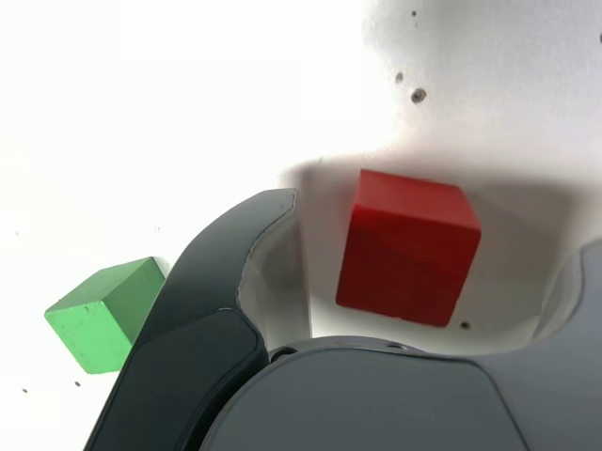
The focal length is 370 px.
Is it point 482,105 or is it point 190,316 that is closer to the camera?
point 190,316

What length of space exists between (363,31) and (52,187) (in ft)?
0.56

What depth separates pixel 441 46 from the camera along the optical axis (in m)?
0.12

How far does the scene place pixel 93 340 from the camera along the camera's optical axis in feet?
0.57

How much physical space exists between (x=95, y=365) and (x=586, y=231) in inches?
8.87

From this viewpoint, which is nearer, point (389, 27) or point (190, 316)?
point (190, 316)

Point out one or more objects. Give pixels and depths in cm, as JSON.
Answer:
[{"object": "red cube", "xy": [409, 249], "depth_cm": 11.5}, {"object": "green cube", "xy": [102, 316], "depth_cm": 16.5}]

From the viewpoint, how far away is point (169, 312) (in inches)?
2.97

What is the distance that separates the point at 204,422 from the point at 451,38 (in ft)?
0.44

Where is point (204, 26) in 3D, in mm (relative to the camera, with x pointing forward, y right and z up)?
(139, -36, 76)

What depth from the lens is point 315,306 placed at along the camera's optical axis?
0.18 meters

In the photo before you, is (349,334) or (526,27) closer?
(526,27)

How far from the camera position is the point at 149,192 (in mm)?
177

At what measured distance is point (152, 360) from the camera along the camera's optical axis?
0.218ft

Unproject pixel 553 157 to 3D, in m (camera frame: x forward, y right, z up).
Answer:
(0.132, 0.093, 0.025)

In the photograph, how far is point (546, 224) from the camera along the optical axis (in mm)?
142

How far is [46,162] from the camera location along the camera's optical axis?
0.599ft

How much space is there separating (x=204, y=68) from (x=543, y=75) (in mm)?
122
